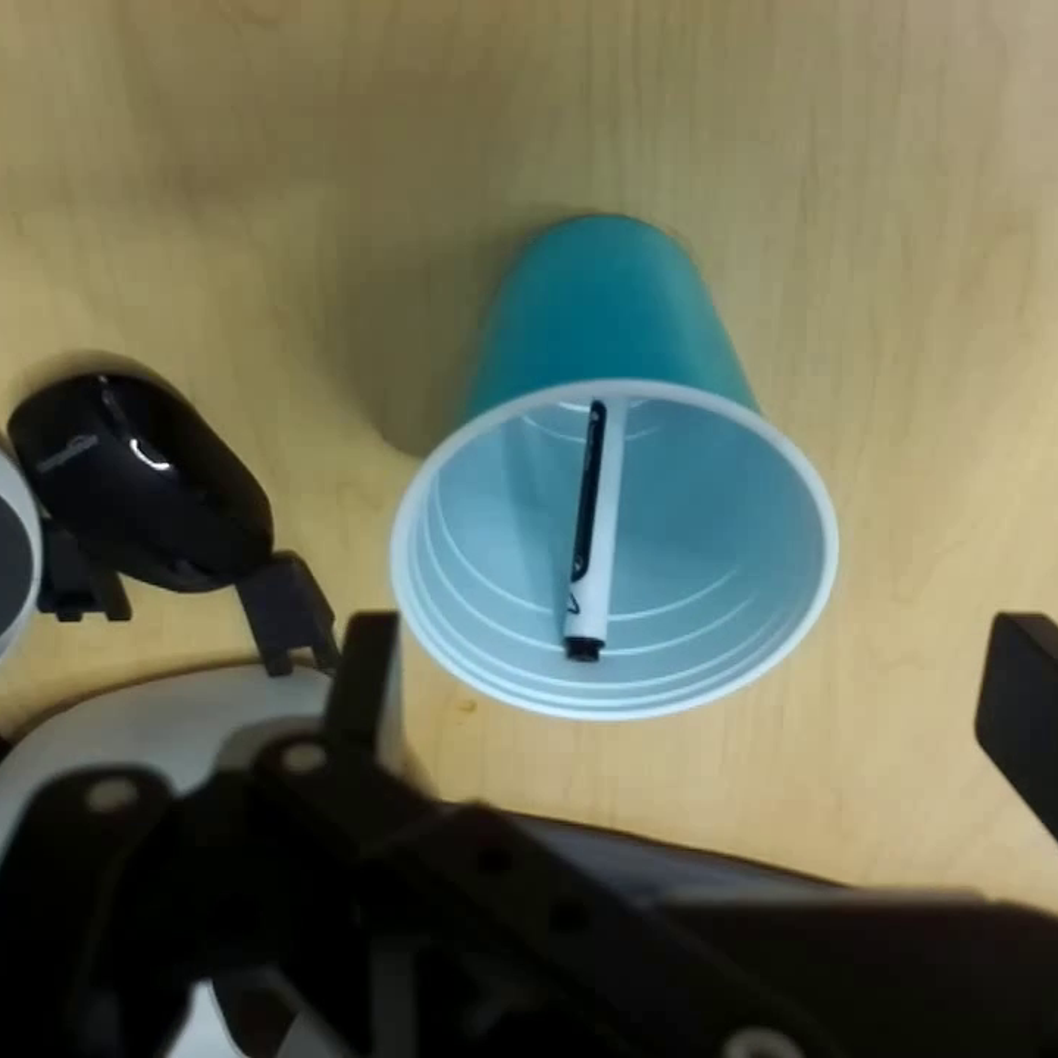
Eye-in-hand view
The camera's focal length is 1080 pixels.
Prompt: Measured horizontally, which is nearer the left border of the photo: the black mouse or the light-teal cup?
(A) the light-teal cup
(B) the black mouse
Response: B

Prompt: If a spotlight sweeping sideways lit the light-teal cup first and then the black mouse, which way was it moving, right or left?
(A) right
(B) left
Response: B

